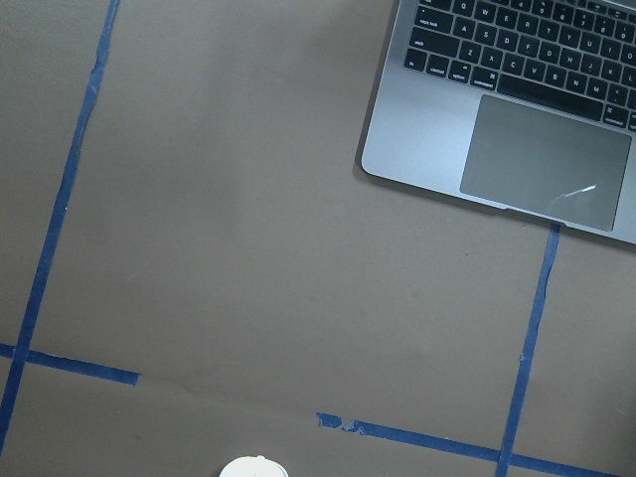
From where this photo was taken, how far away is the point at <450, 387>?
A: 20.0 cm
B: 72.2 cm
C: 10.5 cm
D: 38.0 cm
D: 38.0 cm
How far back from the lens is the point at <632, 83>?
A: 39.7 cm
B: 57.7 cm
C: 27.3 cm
A: 39.7 cm
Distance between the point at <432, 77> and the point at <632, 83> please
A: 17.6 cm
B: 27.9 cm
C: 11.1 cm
A: 17.6 cm
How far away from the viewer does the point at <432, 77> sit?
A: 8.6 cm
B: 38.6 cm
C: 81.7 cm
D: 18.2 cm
B: 38.6 cm
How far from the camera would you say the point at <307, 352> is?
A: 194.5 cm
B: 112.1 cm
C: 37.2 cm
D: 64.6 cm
C: 37.2 cm
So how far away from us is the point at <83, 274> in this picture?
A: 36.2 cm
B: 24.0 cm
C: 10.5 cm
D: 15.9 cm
A: 36.2 cm
